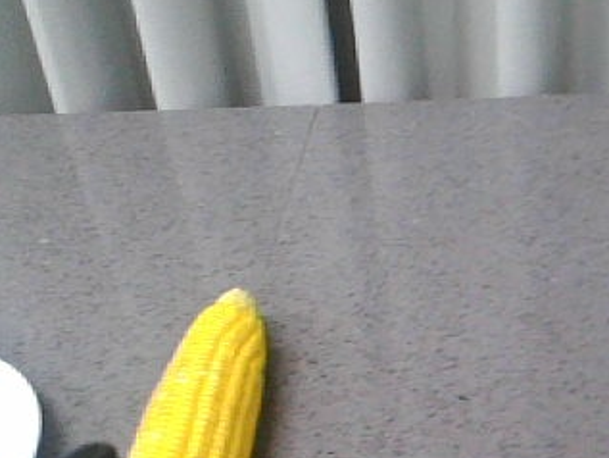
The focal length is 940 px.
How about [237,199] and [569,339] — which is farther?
[237,199]

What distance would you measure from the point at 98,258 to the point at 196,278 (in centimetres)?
7.3

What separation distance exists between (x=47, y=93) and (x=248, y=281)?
36.8 cm

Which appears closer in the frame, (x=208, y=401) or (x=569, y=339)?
(x=208, y=401)

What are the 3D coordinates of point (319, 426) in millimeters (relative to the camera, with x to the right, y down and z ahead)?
(8, 97, 467)

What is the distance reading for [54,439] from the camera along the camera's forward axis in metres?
0.488

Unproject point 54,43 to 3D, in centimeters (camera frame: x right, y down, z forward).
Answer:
(-20.0, -15.0, 80.7)

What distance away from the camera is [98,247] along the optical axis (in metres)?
0.644

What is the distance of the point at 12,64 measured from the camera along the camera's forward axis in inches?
33.41

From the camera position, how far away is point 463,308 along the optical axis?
53.1 cm

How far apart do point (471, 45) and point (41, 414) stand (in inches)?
17.97

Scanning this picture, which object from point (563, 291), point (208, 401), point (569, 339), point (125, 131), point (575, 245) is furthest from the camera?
point (125, 131)

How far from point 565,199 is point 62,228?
0.341 meters

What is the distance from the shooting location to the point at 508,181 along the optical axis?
25.48 inches

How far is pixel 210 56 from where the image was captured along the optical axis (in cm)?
81.6

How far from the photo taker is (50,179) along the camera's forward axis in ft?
2.411

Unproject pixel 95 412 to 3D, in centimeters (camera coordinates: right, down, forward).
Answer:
(-10.6, 9.4, 50.1)

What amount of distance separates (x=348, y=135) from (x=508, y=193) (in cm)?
15.6

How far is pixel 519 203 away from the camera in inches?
24.51

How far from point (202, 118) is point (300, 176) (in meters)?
0.144

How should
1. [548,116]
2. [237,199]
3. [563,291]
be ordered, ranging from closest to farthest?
[563,291]
[237,199]
[548,116]

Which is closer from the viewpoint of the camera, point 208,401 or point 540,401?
point 208,401

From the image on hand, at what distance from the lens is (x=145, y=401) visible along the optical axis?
1.650 ft
